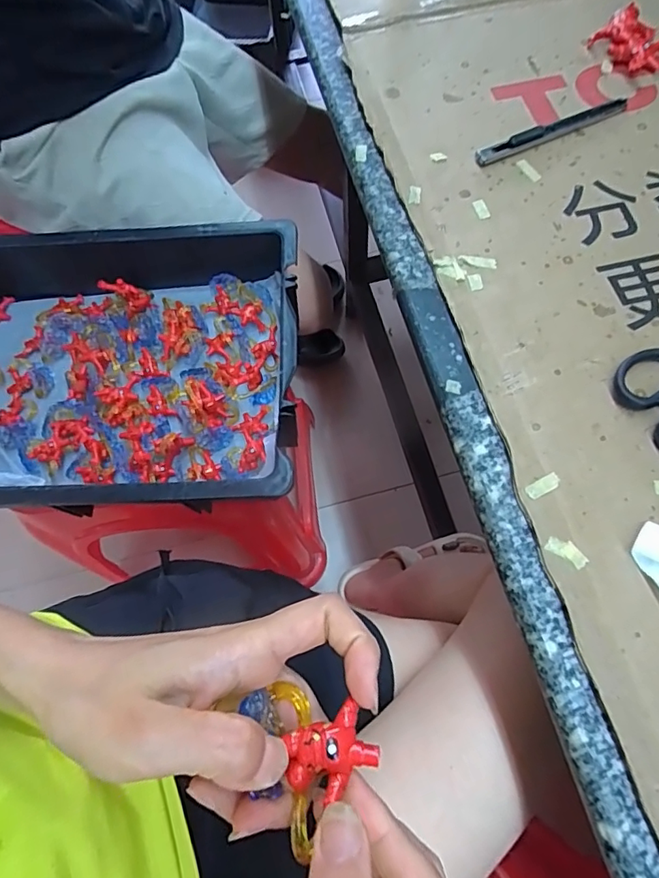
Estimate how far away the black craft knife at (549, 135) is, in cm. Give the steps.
Opposite edges: (475, 160), (628, 100)
Real size across the view ≈ 11.6 cm
Size in the image = sqrt((628 - 475)^2 + (160 - 100)^2) = 164 px
Focal length ≈ 500 px
Depth = focal length * real size / size in the image = 500 * 11.6 / 164 = 35.4 cm
